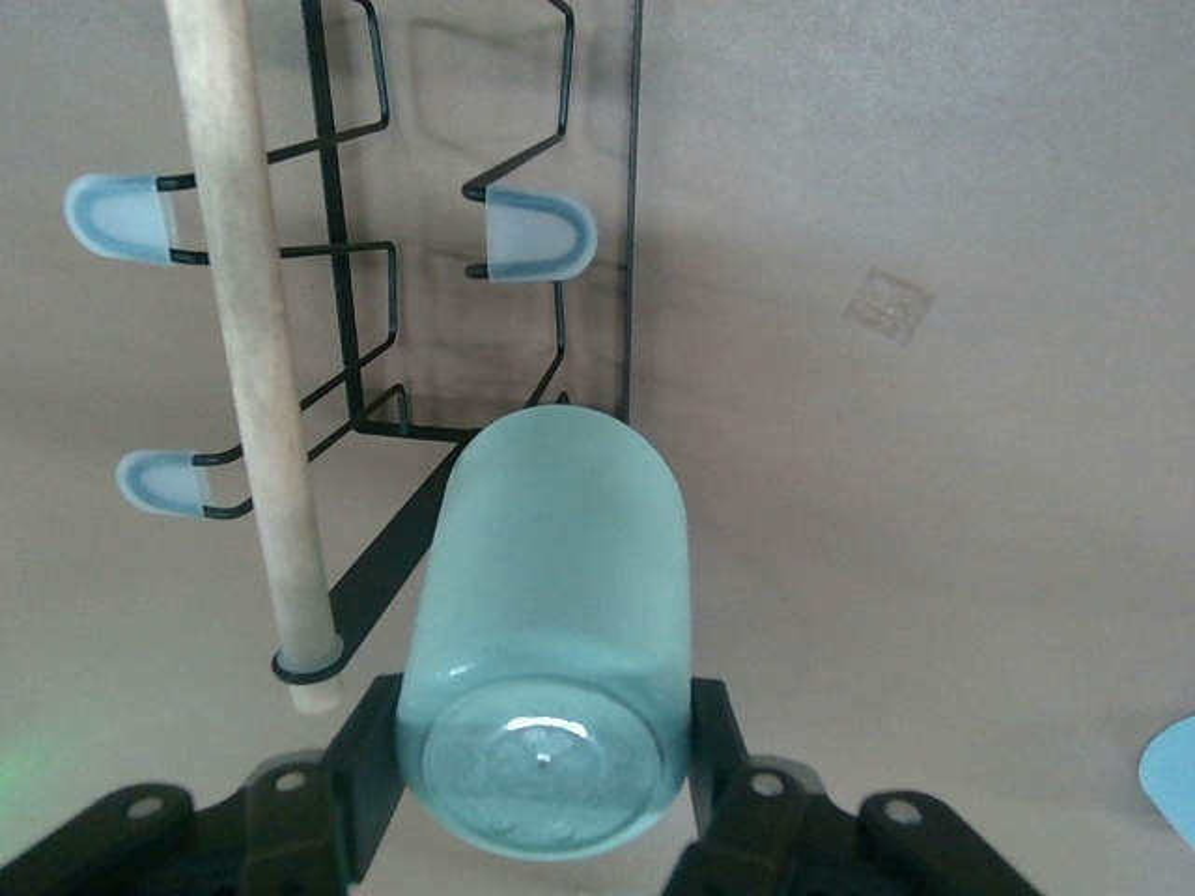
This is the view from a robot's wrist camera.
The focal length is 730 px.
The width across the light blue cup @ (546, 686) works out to 0.055 m.
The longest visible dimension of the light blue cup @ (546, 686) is 0.107 m.
